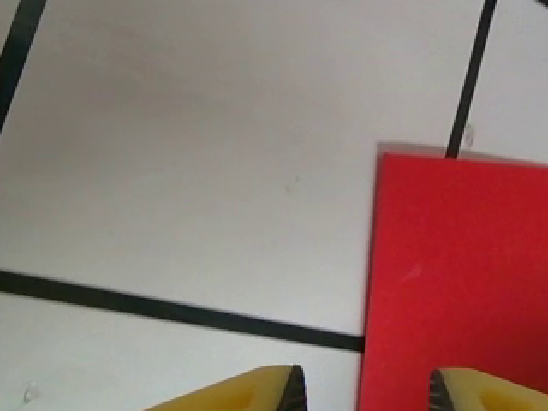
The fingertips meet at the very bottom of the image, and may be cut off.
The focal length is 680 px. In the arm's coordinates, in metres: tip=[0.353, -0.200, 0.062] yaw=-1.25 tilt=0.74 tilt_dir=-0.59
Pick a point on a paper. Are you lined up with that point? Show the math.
Paper: pixel (499, 286)
Going straight down, the gripper lands at: (214, 314)
Offset right in the picture ≈ 0.080 m
Offset up in the picture ≈ -0.006 m, after correcting for the viewing angle (in raw pixels, the point is above the landing spot)
Picture right, in the arm's axes = (cos(yaw), sin(yaw)) = (cos(-1.25), sin(-1.25)) = (0.315, -0.949)
Picture up, in the arm's axes = (-sin(yaw), cos(yaw)) = (0.949, 0.315)
Move = offset right × picture right + offset up × picture up = 0.080 × (0.315, -0.949) + (-0.006) × (0.949, 0.315) = (0.020, -0.078) m
Target = tip + move = (0.353, -0.200) + (0.020, -0.078) = (0.373, -0.278) m
Distance to move = √(0.020² + (-0.078)²) = 0.081 m
Lined up (within 0.02 m)? 0.081 ≥ 0.02, so no
